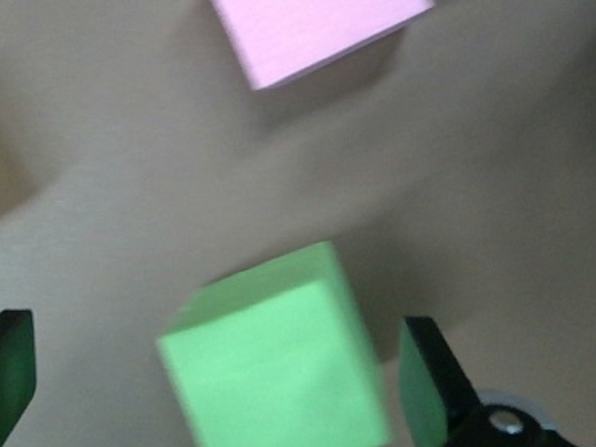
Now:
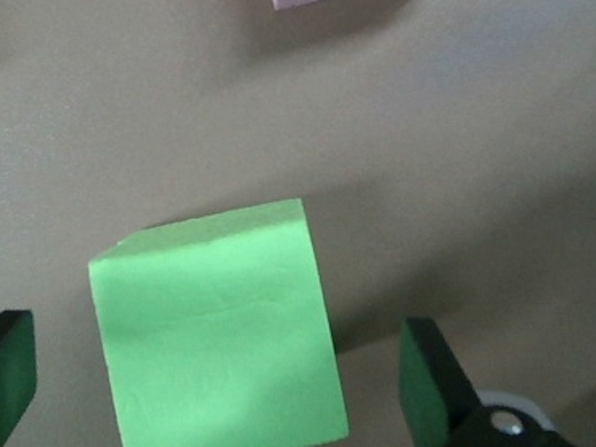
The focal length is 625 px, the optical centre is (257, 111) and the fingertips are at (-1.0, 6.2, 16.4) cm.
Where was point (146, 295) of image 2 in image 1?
[214, 348]
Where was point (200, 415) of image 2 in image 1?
[267, 439]
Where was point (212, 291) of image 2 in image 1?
[262, 342]
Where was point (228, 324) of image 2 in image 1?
[278, 365]
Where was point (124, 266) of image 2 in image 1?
[192, 327]
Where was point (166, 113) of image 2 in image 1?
[203, 188]
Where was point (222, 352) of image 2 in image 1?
[277, 385]
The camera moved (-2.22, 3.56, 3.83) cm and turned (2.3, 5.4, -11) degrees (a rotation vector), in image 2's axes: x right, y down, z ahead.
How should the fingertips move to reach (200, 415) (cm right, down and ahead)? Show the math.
Match in image 1: (267, 439)
Lens distortion: small
Without the rotation = (267, 439) rotated by (-2.3, -5.4, 11) degrees = (141, 464)
Disparity in x = 141 - 200 = -59 px
Pixels from centre = 141 - 257 = -116 px
Depth = (focal length × move right - pixels from centre × move ahead) / disparity = (625 × (-2.22) - (-116) × 3.83) / (-59) = (-1387.5 - (-444.28)) / (-59) = -943.22 / (-59) = 16.0 cm
Right of the camera = (x - centre x) × depth / focal length = (200 - 257) × 16.0 / 625 = -1.5 cm
Down from the camera = (y - centre y) × depth / focal length = (415 - 111) × 16.0 / 625 = 7.8 cm
Offset = (right, down, depth) - fingertips = (-1.5, 7.8, 16.0) - (-1.0, 6.2, 16.4) = (-0.5, 1.6, -0.4) cm
Would closing now pinch that exact spot? maybe
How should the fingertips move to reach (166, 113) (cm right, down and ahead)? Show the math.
Match in image 1: (203, 188)
Lens distortion: small
Without the rotation = (203, 188) rotated by (-2.3, -5.4, 11) degrees = (126, 197)
Disparity in y = 197 - 113 = 84 px
Pixels from centre = 197 - 111 = 86 px
Depth = (focal length × move down - pixels from centre × move ahead) / disparity = (625 × 3.56 - 86 × 3.83) / 84 = (2225 - 329.38) / 84 = 1895.62 / 84 = 22.6 cm
Right of the camera = (x - centre x) × depth / focal length = (166 - 257) × 22.6 / 625 = -3.3 cm
Down from the camera = (y - centre y) × depth / focal length = (113 - 111) × 22.6 / 625 = 0.1 cm
Offset = (right, down, depth) - fingertips = (-3.3, 0.1, 22.6) - (-1.0, 6.2, 16.4) = (-2.3, -6.1, 6.2) cm
Would closing now pinch that exact spot? no
